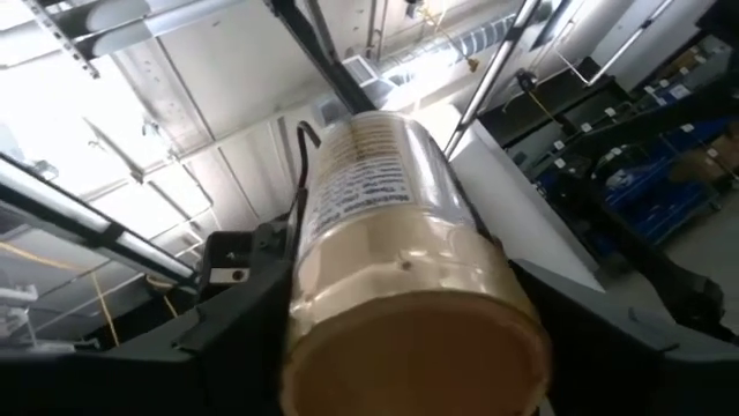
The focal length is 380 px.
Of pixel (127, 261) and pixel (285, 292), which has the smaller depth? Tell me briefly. The closer one is pixel (285, 292).
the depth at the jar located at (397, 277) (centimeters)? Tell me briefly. Around 7.4cm.
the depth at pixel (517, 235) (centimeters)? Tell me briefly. 444.3cm from the camera.
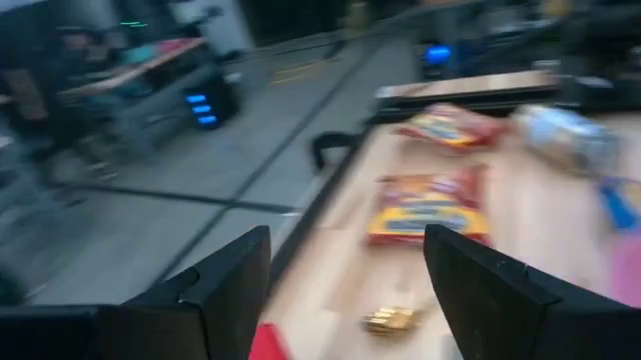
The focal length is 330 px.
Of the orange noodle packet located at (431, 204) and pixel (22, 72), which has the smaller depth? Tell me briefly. The closer one is the orange noodle packet located at (431, 204).
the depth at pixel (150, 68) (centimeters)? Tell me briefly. Around 318.4cm.
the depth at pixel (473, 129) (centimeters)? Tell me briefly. 48.3cm from the camera.
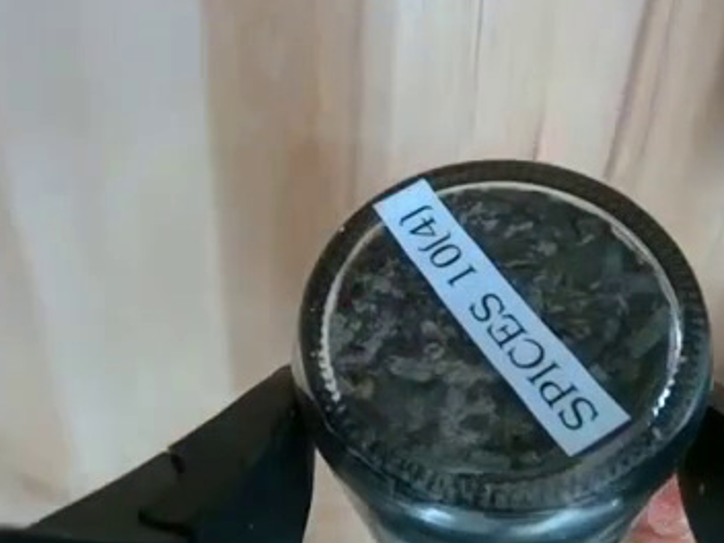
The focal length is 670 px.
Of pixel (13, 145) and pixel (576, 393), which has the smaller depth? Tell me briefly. The closer one is pixel (576, 393).
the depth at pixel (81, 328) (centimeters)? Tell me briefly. Around 17.9cm.
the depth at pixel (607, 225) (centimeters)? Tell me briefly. 9.1cm from the camera.
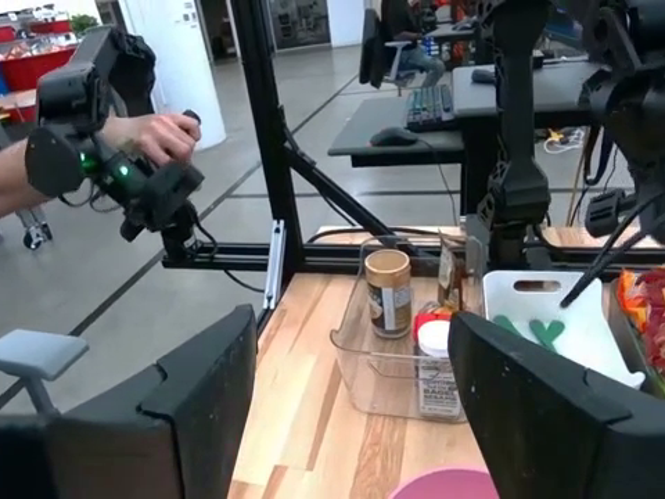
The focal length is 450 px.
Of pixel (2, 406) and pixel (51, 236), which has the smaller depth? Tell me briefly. The closer one is pixel (2, 406).
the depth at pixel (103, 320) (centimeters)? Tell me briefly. Around 231.8cm.
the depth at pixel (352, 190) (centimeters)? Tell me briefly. 332.3cm from the camera.
